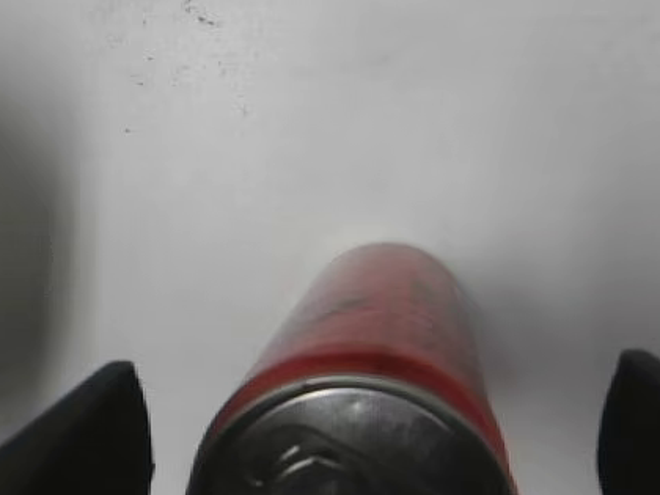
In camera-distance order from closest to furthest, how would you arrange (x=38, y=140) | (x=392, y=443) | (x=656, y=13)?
(x=392, y=443), (x=656, y=13), (x=38, y=140)

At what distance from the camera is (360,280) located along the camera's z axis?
17.8cm

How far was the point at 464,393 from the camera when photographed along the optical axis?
114 millimetres

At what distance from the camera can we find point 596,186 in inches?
9.24

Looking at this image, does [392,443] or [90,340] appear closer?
[392,443]

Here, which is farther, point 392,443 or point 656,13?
point 656,13

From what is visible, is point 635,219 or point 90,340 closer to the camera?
point 635,219

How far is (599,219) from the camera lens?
0.773 ft

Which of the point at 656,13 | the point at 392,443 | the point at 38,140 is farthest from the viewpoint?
the point at 38,140

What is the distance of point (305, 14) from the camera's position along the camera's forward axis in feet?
0.780

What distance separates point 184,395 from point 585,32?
0.561 feet

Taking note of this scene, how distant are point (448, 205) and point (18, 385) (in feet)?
0.503

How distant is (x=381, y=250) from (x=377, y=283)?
56 mm

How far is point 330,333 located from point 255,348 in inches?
5.11

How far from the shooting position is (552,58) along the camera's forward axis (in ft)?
0.759

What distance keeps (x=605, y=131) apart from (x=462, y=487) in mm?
157

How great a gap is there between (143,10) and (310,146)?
0.065 meters

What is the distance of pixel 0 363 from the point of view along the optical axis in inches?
10.36

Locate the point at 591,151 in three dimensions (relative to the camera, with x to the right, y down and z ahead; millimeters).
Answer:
(81, -30, 233)

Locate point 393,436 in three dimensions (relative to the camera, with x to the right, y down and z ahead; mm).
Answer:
(9, 26, 107)

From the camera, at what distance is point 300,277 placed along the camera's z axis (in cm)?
24.8

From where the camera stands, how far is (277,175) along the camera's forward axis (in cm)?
24.5

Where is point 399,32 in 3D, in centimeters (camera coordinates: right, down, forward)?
(2.1, -6.6, 23.5)
